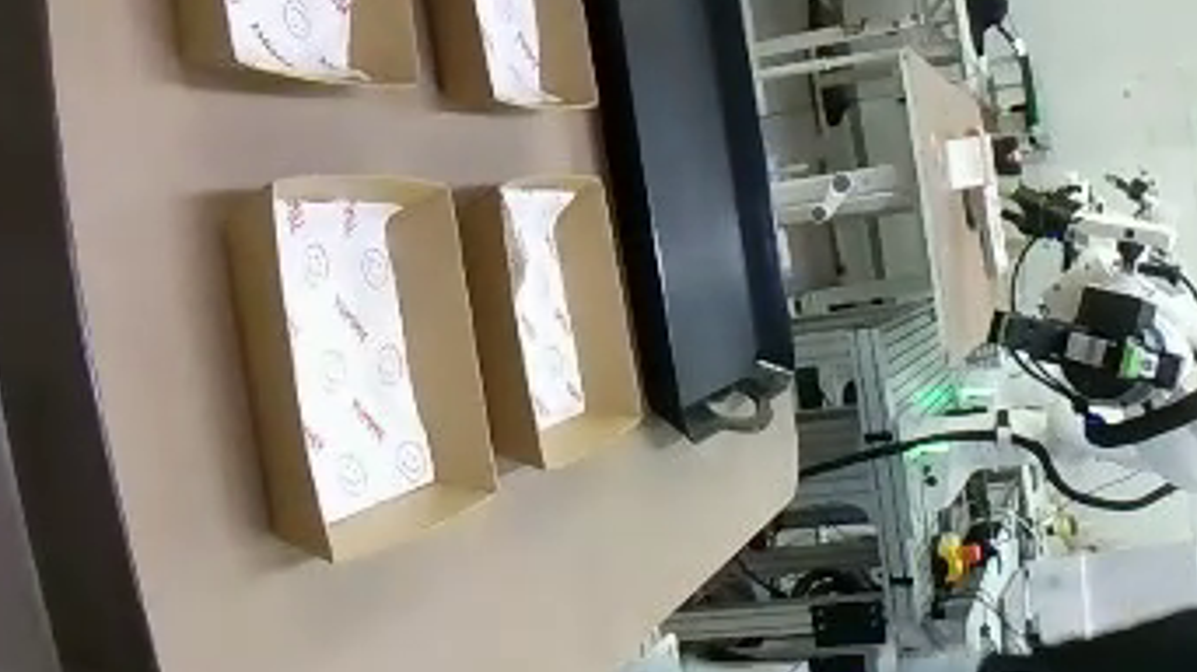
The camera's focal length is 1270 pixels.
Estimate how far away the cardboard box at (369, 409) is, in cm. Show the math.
Real size: about 15.5 cm
Edges: (334, 180), (391, 546)
Size in pixels = sqrt((391 - 334)^2 + (546 - 180)^2) = 370 px
Depth = focal length * real size / size in pixels = 1270 * 15.5 / 370 = 53.2 cm
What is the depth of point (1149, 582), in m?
2.465
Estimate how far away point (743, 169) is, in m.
1.035
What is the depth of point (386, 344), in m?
0.538
